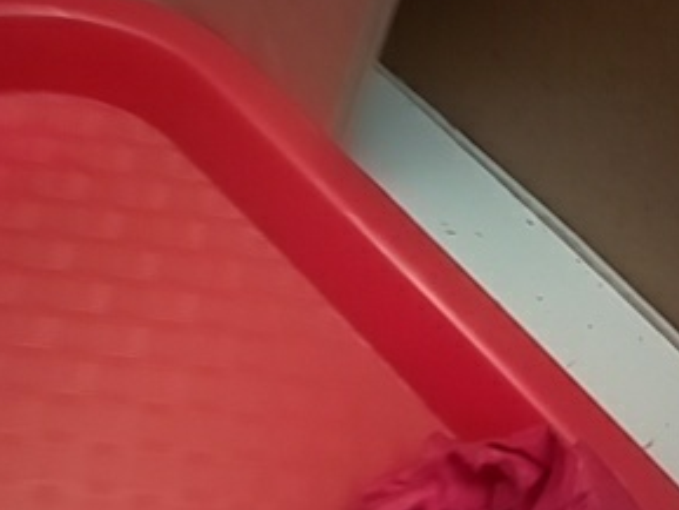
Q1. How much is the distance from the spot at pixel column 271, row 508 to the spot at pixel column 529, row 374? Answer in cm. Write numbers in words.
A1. Five centimetres.

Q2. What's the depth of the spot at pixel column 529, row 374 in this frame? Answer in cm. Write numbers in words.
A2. Thirteen centimetres.

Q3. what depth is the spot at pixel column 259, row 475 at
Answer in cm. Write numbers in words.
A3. Thirteen centimetres.

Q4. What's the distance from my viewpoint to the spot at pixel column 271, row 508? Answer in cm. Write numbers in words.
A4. Thirteen centimetres.

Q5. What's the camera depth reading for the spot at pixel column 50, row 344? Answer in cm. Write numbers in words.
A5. Thirteen centimetres.

